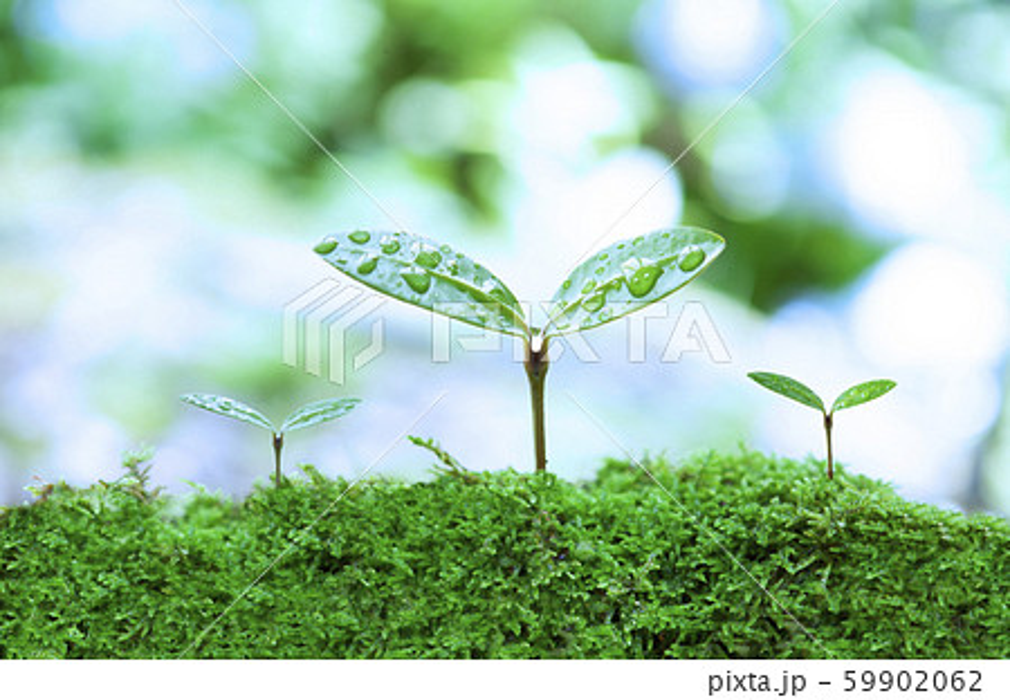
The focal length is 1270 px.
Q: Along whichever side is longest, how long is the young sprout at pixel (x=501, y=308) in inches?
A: 2.0 inches
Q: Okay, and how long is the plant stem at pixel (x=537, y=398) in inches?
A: 0.7 inches
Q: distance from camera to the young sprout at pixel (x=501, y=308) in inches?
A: 6.7 inches
